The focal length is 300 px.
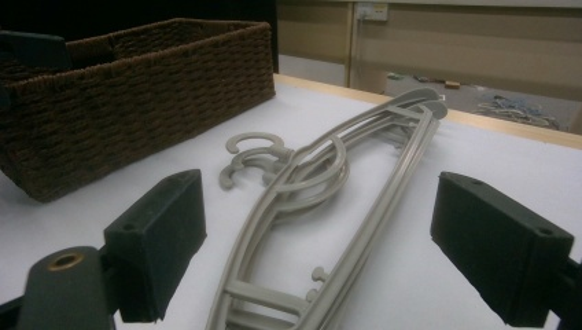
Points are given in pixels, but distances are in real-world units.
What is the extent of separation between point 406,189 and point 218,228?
0.631 feet

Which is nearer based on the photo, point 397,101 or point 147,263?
point 147,263

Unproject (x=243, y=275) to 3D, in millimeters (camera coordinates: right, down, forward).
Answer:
(-34, 81, 218)

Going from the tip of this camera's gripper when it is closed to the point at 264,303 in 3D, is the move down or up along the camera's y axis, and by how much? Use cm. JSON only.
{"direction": "down", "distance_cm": 8.1}

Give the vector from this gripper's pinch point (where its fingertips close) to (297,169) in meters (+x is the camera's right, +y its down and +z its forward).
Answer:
(-0.002, -0.001, 0.200)

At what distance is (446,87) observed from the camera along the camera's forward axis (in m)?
2.172

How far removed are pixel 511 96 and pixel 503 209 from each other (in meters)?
2.391

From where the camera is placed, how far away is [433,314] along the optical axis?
19.9 centimetres

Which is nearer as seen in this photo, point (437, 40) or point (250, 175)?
point (250, 175)

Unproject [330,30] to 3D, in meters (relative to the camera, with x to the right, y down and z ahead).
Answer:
(0.228, -0.771, 1.714)

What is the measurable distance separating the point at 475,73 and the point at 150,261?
167.4 cm

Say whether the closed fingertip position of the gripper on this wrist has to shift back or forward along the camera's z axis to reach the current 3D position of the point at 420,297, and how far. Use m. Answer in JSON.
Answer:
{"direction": "forward", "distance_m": 0.097}

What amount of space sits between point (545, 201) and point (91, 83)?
1.545ft

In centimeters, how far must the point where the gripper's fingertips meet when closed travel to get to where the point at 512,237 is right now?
6.2

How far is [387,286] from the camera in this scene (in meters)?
0.218

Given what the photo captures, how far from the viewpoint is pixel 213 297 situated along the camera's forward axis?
8.58 inches

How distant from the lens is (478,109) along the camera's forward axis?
1845mm

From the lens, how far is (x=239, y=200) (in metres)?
0.308

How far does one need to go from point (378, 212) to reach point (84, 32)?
0.706m

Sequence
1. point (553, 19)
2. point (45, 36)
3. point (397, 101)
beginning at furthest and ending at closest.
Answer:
point (553, 19), point (397, 101), point (45, 36)

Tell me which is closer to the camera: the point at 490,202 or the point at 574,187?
the point at 490,202

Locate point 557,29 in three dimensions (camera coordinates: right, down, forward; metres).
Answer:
(1.031, -0.522, 1.146)

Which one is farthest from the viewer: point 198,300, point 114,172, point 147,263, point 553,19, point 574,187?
point 553,19

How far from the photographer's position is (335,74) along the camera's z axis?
2.140 meters

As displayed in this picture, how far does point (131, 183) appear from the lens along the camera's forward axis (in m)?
0.342

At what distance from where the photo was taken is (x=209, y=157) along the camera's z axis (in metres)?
0.381

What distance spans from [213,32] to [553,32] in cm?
133.9
